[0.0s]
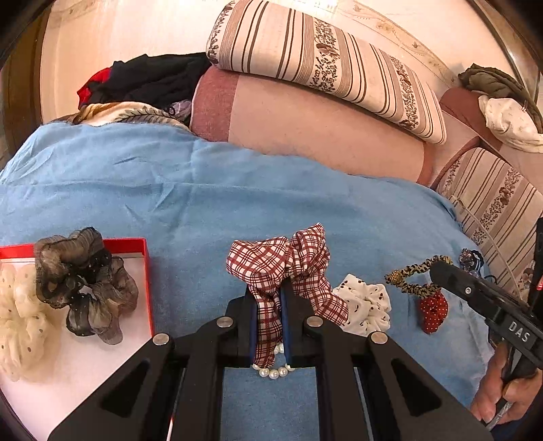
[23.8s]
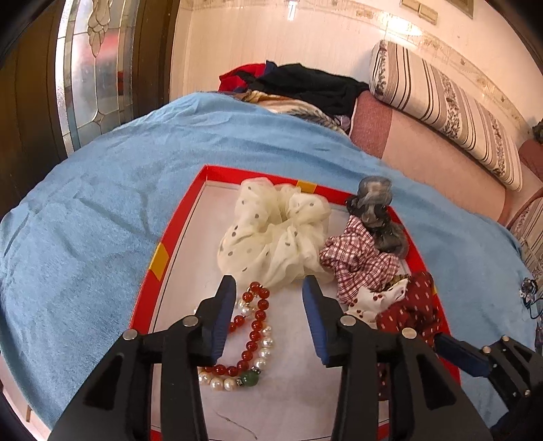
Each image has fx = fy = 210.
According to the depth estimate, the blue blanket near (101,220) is 175mm from the camera.
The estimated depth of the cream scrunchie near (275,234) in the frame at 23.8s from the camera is 164mm.
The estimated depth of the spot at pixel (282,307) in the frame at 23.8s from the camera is 153mm.
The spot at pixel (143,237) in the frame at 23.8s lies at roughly 176mm from the camera.
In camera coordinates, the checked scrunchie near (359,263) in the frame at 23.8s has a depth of 154mm.
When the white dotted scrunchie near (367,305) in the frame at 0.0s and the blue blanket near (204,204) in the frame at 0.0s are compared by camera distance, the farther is the blue blanket.
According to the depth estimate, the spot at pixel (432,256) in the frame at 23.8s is 251mm from the camera.
